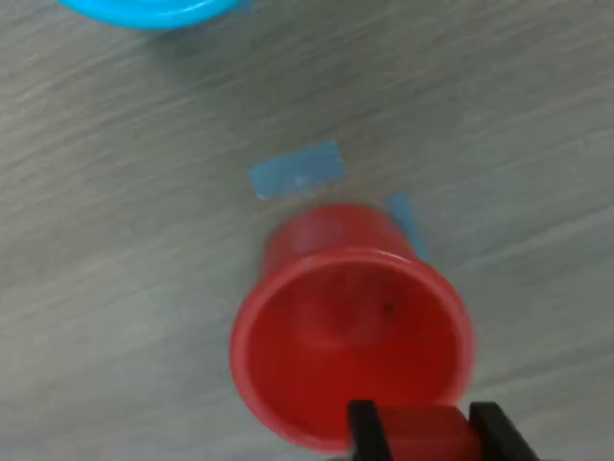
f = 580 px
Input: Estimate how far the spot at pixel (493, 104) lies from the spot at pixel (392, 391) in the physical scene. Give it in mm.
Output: 138 mm
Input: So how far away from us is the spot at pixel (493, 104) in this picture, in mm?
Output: 267 mm
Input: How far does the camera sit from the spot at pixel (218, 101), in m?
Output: 0.264 m
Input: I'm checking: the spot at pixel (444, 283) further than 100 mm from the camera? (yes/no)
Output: yes
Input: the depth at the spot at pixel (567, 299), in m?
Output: 0.307 m
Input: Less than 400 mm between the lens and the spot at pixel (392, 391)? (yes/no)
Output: yes
